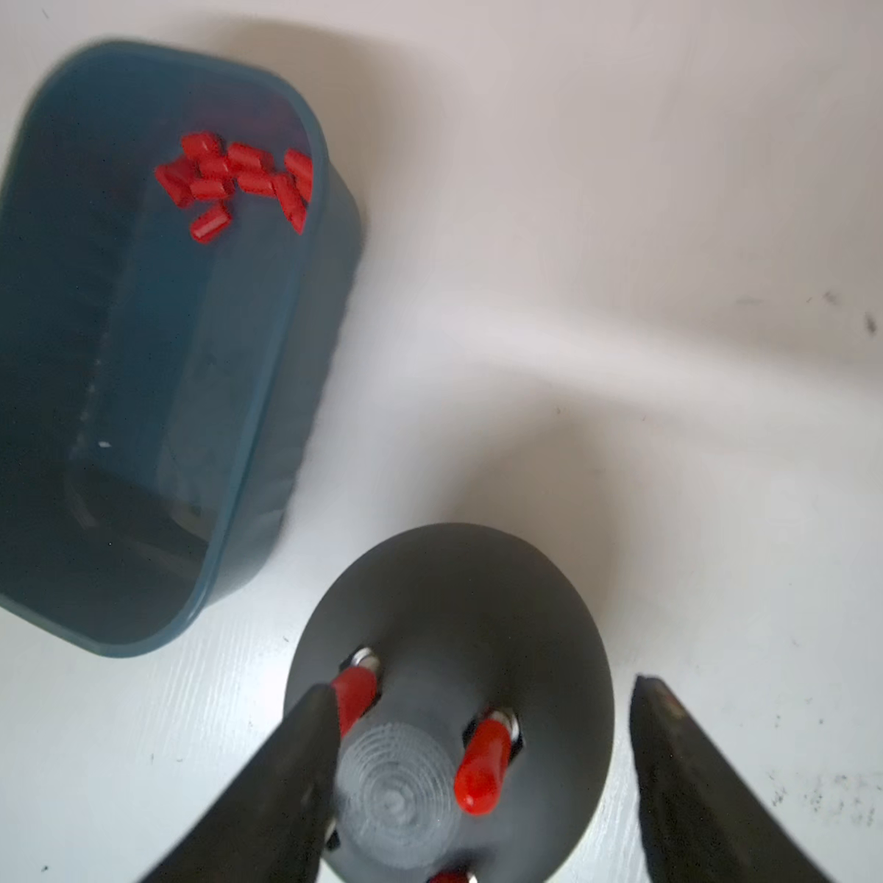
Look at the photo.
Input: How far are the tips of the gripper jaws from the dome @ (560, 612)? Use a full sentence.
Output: From the end effector fingertips to the dome @ (560, 612) it is 0.075 meters.
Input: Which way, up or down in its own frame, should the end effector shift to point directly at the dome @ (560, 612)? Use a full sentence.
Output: To aim directly at the dome @ (560, 612), the end effector must shift, in its own frame, down.
